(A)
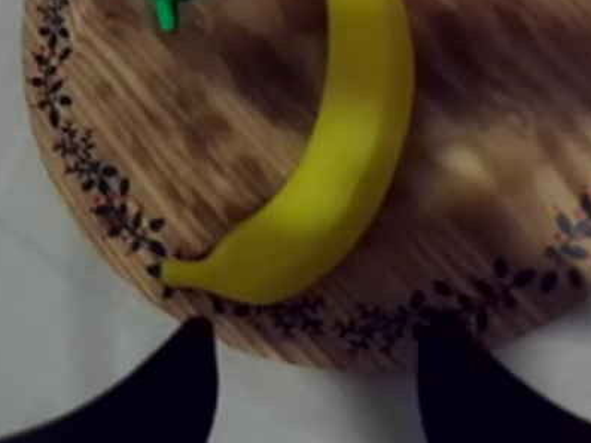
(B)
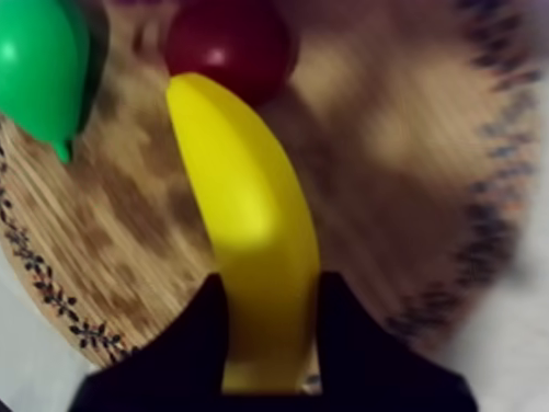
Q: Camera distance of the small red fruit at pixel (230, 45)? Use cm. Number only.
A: 13.4
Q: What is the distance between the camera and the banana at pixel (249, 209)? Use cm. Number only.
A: 11.2
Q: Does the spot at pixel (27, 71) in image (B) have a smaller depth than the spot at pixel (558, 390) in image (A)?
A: yes
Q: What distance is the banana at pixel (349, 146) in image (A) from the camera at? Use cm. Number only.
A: 18.4
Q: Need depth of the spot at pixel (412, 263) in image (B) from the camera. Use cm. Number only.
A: 17.1
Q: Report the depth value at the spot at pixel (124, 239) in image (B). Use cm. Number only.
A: 21.5
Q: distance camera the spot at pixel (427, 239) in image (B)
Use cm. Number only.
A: 16.6
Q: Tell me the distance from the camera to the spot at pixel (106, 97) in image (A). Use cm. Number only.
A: 24.0
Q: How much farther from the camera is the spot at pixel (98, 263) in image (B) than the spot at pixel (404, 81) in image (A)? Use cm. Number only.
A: 3.7
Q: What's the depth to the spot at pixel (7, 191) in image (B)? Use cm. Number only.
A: 22.5
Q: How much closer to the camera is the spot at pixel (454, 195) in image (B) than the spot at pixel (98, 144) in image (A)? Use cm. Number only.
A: 8.3
